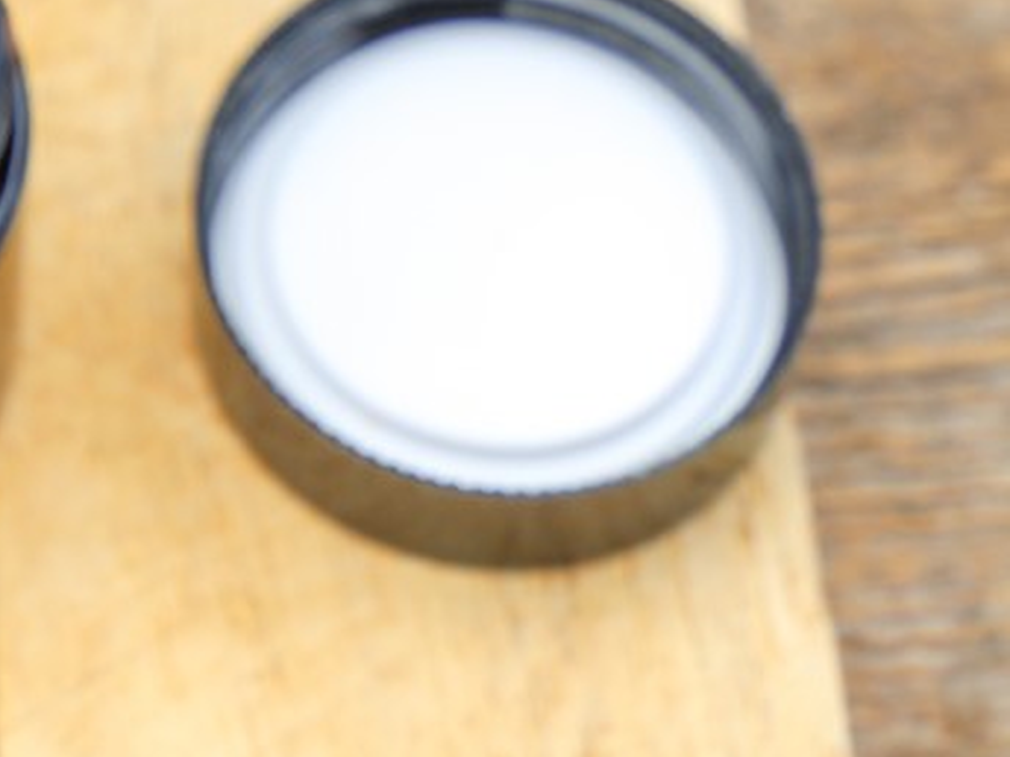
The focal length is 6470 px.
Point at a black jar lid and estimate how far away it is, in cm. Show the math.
Pixel: (503, 256)
Opposite edges: (204, 156), (791, 350)
Size in pixels = sqrt((791 - 204)^2 + (350 - 156)^2) = 618 px
True size: about 5.7 cm
Distance from the camera = focal length * true size / size in pixels = 6470 * 5.7 / 618 = 59.7 cm
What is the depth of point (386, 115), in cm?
60.0
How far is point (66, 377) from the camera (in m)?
0.58
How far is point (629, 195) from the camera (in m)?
0.59
